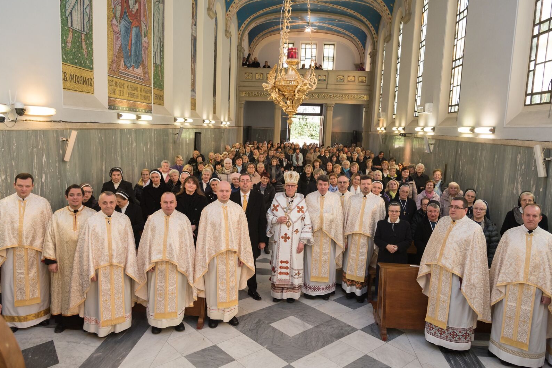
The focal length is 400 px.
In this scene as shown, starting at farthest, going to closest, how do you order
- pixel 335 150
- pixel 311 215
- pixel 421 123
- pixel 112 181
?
pixel 335 150 > pixel 421 123 > pixel 112 181 > pixel 311 215

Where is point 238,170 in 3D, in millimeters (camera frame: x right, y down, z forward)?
(-968, -351, 10375)

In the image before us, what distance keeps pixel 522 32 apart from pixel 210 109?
12.4 metres

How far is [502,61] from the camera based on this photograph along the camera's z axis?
7.96 metres

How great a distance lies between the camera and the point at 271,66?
1139 inches

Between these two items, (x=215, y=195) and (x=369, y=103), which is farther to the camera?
(x=369, y=103)

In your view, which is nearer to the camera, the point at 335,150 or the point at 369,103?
the point at 335,150

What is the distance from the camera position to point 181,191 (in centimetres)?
634

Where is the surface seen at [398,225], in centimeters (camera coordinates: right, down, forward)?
(168, 58, 551)

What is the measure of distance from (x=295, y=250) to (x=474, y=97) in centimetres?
631

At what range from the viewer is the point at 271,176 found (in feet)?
33.6

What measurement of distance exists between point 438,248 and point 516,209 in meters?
1.92

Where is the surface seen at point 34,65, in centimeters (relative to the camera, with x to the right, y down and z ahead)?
(-344, -169, 574)

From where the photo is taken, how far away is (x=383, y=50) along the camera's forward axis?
2210cm

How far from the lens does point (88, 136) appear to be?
726 cm

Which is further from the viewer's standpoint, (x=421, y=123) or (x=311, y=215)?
(x=421, y=123)

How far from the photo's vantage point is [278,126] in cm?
2489

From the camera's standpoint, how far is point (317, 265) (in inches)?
237

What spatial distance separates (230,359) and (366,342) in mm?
1651

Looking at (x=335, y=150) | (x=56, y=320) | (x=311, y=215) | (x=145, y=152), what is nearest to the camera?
(x=56, y=320)

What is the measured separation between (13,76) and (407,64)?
14.4m

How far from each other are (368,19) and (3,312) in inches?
913

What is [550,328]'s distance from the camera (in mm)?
4319
